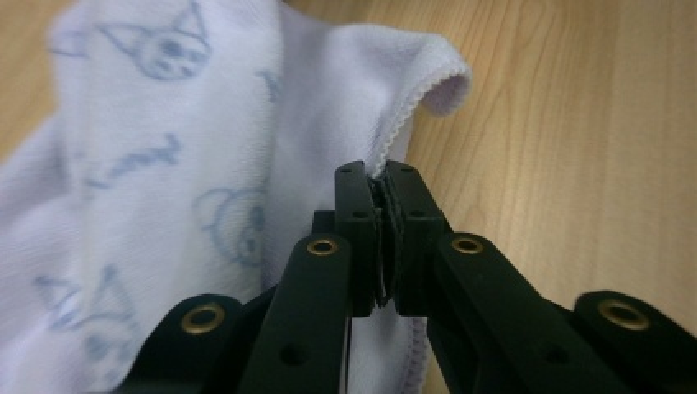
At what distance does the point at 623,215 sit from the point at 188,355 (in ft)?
0.447

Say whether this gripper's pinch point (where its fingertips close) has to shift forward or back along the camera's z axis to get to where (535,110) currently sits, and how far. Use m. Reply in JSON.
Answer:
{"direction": "forward", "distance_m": 0.027}

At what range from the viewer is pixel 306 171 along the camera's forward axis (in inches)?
4.58

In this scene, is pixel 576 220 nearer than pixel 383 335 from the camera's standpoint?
No

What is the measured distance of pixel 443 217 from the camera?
7.7 centimetres

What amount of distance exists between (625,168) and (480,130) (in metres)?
0.052

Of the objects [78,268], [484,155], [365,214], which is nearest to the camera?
[365,214]

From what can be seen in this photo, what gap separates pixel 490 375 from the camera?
0.052 m

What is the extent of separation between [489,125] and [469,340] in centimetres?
9.7

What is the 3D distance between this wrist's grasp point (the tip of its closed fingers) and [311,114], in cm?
4.1

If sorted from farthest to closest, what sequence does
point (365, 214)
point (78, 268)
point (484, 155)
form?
point (484, 155)
point (78, 268)
point (365, 214)

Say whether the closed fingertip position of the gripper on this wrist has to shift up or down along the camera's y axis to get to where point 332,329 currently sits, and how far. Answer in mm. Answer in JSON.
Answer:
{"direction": "down", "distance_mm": 18}

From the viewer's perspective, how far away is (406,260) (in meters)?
0.079

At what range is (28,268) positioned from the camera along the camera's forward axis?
0.346 ft

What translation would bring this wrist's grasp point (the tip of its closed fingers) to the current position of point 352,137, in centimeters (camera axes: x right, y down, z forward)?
(-0.9, -2.1, 0.1)

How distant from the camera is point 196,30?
4.71 inches

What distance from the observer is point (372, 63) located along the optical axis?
0.399 feet

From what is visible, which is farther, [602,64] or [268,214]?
[602,64]

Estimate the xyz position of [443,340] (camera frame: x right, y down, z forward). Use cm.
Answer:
(1.9, 2.9, 7.3)

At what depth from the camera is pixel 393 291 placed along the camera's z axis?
0.283ft

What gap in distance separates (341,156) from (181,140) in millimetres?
48

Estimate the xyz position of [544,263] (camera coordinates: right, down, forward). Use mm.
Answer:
(64, 21, 115)

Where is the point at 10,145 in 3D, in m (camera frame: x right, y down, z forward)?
(-0.141, -0.022, 0.148)

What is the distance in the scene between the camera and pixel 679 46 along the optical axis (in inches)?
5.70

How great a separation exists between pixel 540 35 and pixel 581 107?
0.128 ft

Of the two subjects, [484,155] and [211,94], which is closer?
[211,94]
